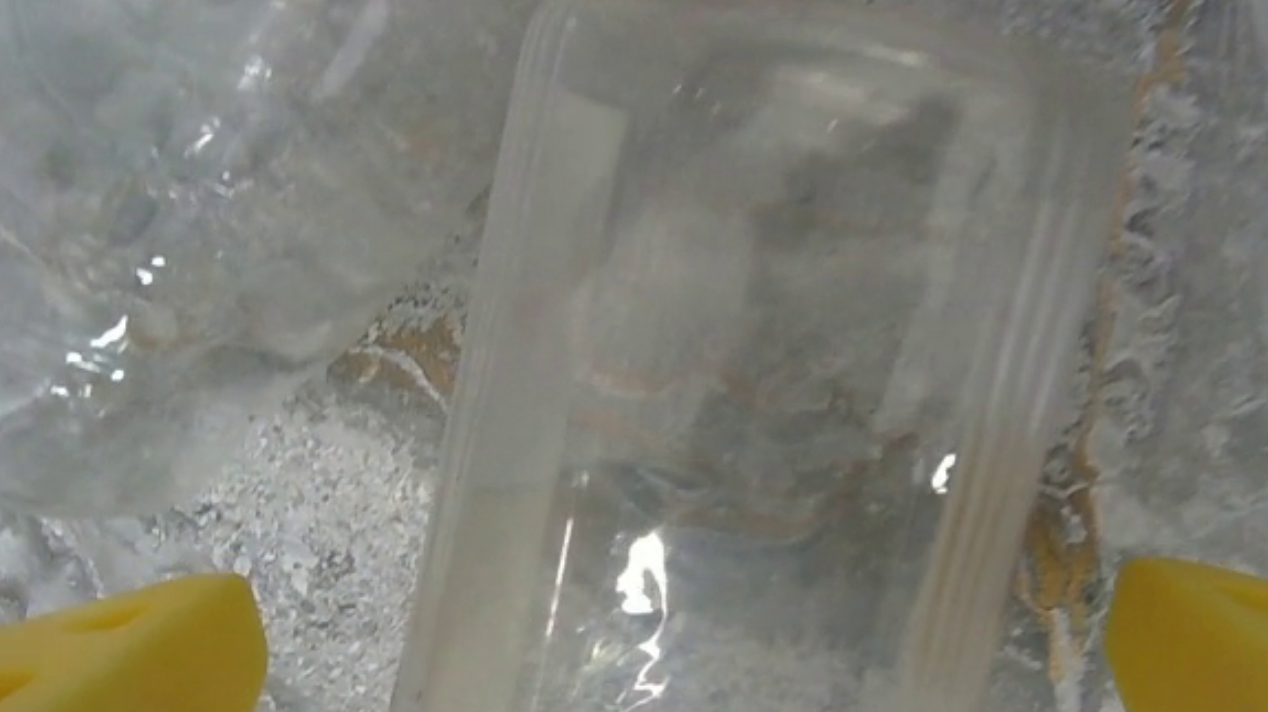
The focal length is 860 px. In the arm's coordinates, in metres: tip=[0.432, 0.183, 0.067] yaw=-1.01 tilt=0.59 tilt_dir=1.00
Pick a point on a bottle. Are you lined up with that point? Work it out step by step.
Bottle: at (239, 73)
Spot straight below the gripper: (765, 526)
Gap right in the image ≈ -0.053 m
Gap up in the image ≈ 0.063 m
Image right, in the arm's axes = (cos(yaw), sin(yaw)) = (cos(-1.01), sin(-1.01)) = (0.532, -0.847)
Image up, in the arm's axes = (-sin(yaw), cos(yaw)) = (0.847, 0.532)
Move = gap right · image right + gap up · image up = -0.053 · (0.532, -0.847) + 0.063 · (0.847, 0.532) = (0.025, 0.078) m
Target = tip + move = (0.432, 0.183) + (0.025, 0.078) = (0.457, 0.261) m
Length of the move = √(0.025² + 0.078²) = 0.082 m
Lined up (within 0.02 m)? 0.082 ≥ 0.02, so no
